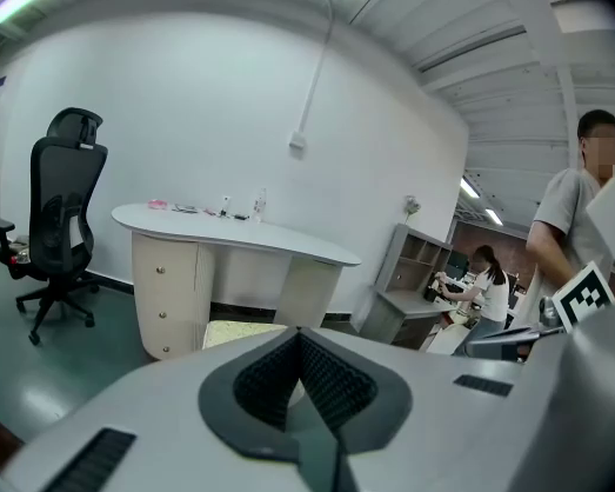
What distance is the surface at (178, 106) from the camera at, in cm? Roughly is fine.
Close to 74 centimeters.
By how much does the camera's distance to the stool at (233, 332) exceed its distance to the surface at (207, 365), in cm? Roughly is fine.
I'd say 54 centimeters.
Determine whether the surface at (168, 126) is positioned farther from the camera than the surface at (419, 230). Answer yes or no.
no
How far is the surface at (145, 137) from where the picture was taken, in cm? Roughly is fine.
About 72 centimeters from the camera.
Need depth of the surface at (372, 245) from the camera. I need it in cm. Roughly is fine.
Looks like 154 centimeters.
